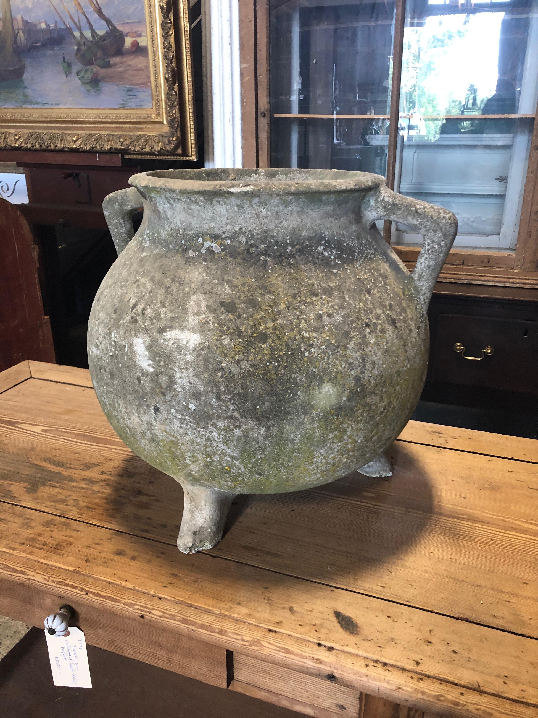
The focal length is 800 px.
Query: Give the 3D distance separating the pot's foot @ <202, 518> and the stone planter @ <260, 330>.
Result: 31.6 centimetres
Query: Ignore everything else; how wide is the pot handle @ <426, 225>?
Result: 11.4 centimetres
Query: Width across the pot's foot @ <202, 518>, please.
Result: 6.2 centimetres
